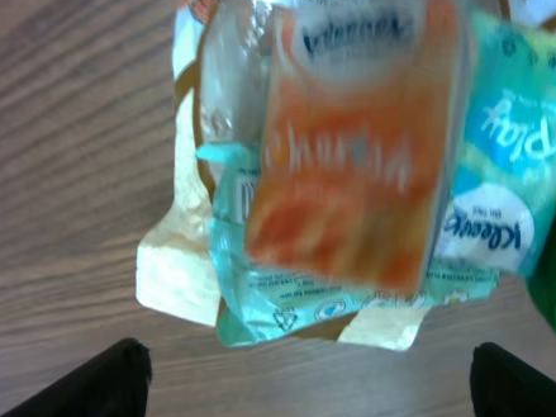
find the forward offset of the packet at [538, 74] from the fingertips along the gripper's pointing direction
The packet at [538, 74] is 5.3 cm ahead.
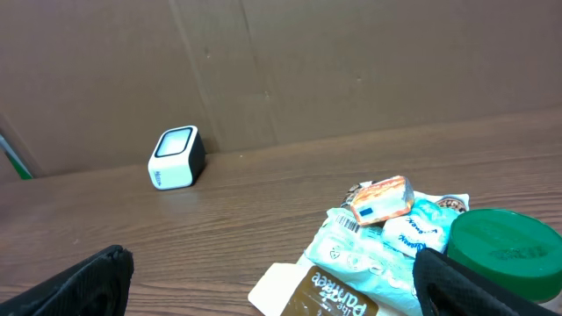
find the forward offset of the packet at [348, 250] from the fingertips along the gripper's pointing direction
The packet at [348, 250] is 12.0 cm ahead.
